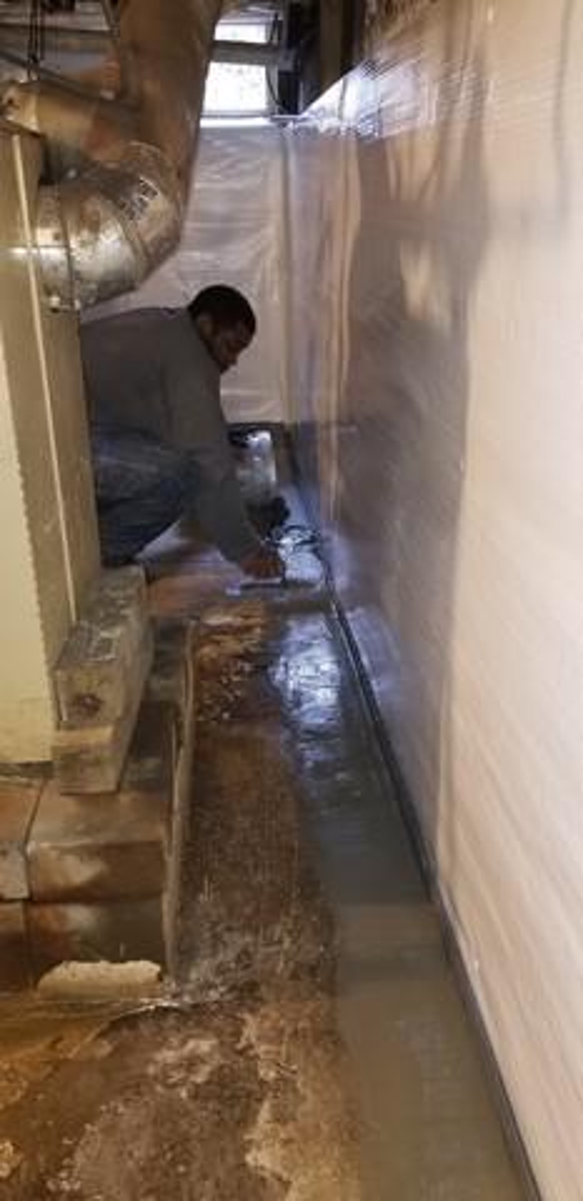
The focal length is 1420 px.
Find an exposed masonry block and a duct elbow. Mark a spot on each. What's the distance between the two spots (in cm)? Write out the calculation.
Exposed masonry block: at (101, 741), depth ≈ 261.0 cm
Duct elbow: at (108, 228), depth ≈ 257.7 cm
Gap in the image plane ≈ 93.3 cm
Depth gap = 261.0 - 257.7 = 3.3 cm
Straight-line distance = sqrt(gap in the image plane^2 + depth gap^2) = sqrt(93.3^2 + 3.3^2) = 93.4 cm
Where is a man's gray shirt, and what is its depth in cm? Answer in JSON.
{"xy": [168, 409], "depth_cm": 377.1}
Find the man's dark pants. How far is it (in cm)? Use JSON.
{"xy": [136, 491], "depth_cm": 386.2}
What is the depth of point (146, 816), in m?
2.59
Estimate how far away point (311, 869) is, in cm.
289.0
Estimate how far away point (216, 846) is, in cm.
292.8
